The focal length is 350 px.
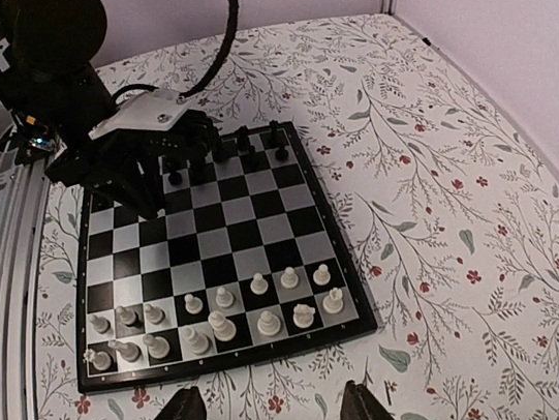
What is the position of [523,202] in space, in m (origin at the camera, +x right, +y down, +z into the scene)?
(0.317, -0.013, 0.384)

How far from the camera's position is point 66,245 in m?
0.370

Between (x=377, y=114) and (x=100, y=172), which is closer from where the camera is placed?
(x=100, y=172)

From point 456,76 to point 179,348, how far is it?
60.7cm

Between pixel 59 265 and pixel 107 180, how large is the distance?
17.8cm

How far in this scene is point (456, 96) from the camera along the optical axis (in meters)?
0.513

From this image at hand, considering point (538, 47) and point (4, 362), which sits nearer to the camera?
point (4, 362)

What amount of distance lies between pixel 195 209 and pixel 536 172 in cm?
46.5

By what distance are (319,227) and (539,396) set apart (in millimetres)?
292

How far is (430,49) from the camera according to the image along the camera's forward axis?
0.609 meters

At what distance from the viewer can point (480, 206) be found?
15.01 inches

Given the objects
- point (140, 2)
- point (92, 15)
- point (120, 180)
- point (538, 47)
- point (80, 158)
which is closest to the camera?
point (92, 15)

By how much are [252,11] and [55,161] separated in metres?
0.607

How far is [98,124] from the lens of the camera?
245mm

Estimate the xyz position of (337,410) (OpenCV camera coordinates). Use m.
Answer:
(0.051, 0.169, 0.263)

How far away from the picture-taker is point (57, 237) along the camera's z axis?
0.377 metres

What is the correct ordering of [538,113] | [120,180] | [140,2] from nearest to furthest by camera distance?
[120,180], [538,113], [140,2]

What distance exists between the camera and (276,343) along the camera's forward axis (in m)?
0.285

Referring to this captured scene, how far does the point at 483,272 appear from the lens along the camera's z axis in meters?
0.331

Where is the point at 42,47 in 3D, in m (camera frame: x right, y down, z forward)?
(-0.132, -0.094, 0.153)

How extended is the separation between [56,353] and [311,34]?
672mm

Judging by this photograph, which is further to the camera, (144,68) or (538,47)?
(144,68)

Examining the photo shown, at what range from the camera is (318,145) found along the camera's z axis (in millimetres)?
448
